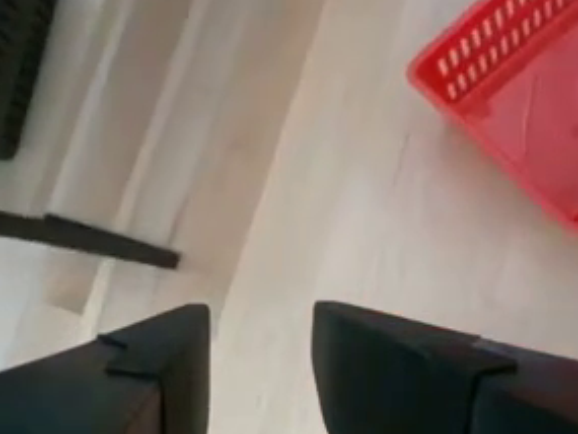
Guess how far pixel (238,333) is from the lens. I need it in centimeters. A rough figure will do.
38
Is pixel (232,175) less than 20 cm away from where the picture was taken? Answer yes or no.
no
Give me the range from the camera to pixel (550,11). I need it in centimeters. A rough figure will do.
38
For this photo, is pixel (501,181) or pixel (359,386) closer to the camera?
pixel (359,386)
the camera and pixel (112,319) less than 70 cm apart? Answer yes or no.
yes
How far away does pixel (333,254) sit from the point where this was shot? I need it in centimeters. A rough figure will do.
38
